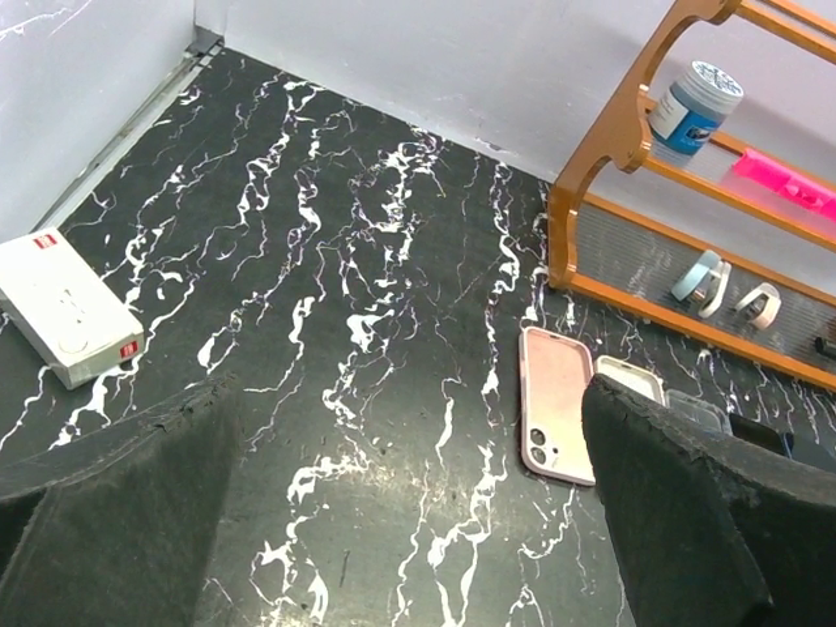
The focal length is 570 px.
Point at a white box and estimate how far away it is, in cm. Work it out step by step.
Position in the image: (60, 307)
Edge pixels: (9, 241), (112, 366)
Apparent span = sqrt((112 - 9)**2 + (366 - 241)**2) = 162 px
True span ~ 11.4 cm
Depth = focal length * true span / apparent span = 570 * 11.4 / 162 = 40.1 cm
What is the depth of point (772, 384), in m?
0.652
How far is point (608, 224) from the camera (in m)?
0.729
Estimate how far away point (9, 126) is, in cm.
39.2
